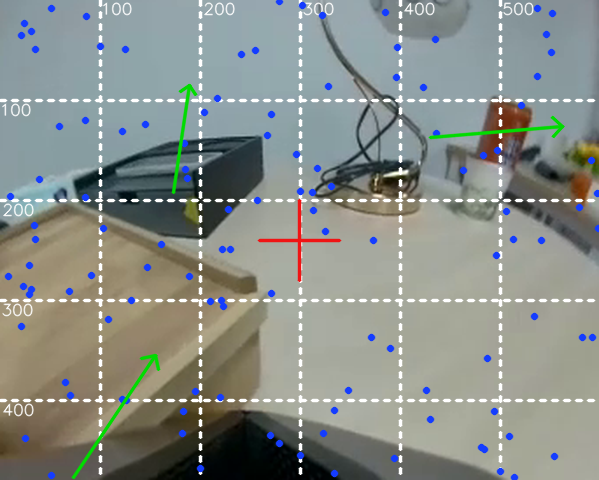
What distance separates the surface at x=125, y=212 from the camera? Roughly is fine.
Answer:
30 centimeters
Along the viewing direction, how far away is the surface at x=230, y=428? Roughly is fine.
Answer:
8 centimeters
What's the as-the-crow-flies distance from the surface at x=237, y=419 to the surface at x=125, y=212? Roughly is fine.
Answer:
31 centimeters
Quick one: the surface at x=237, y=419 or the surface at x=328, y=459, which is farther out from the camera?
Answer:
the surface at x=237, y=419
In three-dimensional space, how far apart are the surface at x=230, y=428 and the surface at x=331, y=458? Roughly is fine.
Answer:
4 centimeters
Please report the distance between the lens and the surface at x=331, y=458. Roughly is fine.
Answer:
6 centimeters
